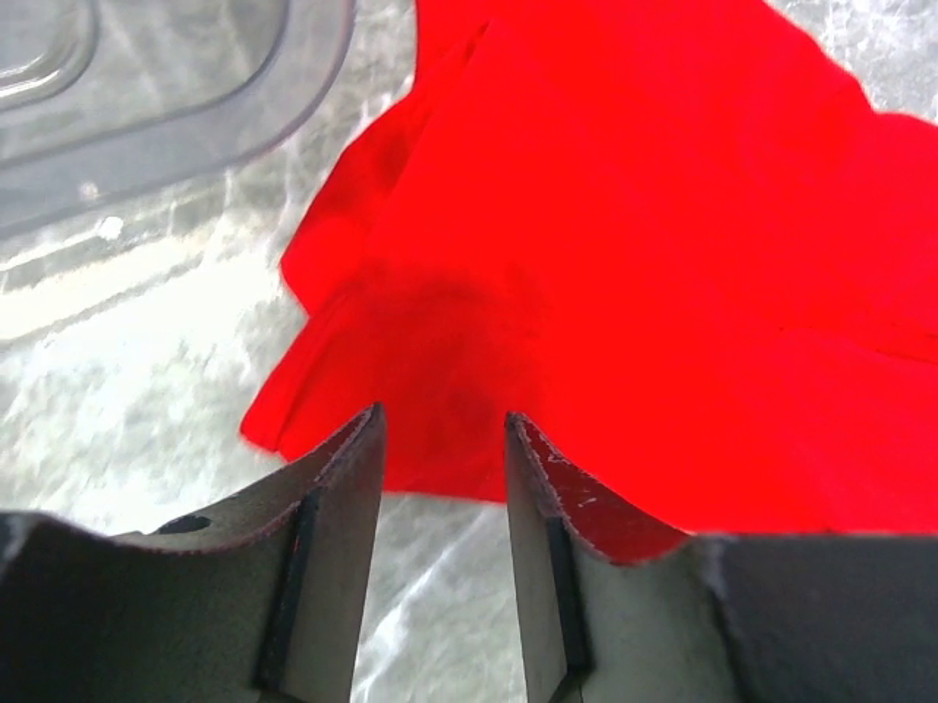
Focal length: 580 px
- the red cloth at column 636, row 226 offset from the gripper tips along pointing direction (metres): 0.103
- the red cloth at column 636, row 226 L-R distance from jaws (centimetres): right: 7.2
